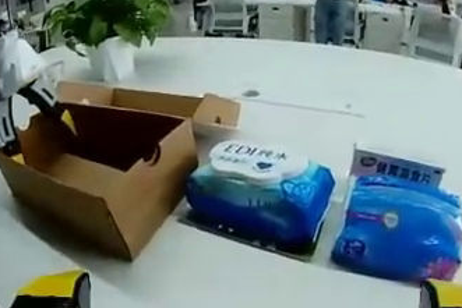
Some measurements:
Q1. A cursor meant for the blue wipes pack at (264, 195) was placed on the potted plant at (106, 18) by mistake. Which direction, as seen in this photo, corrects it: left or right?
A1. Right

Q2. Considering only the blue wipes pack and the potted plant, is the potted plant in the foreground or the background?
A2. The background

Q3. Measuring distance in pixels from the image's bottom edge, which of the potted plant or the blue wipes pack is closer?
A3. The blue wipes pack

Q4. Sorting objects by depth in ascending order, with depth measured from the camera, which comes first, the potted plant or the blue wipes pack?
A4. The blue wipes pack

Q5. For a person standing where the camera is and facing the same way, which hand, right or left, is nearer to the potted plant?
A5. Left

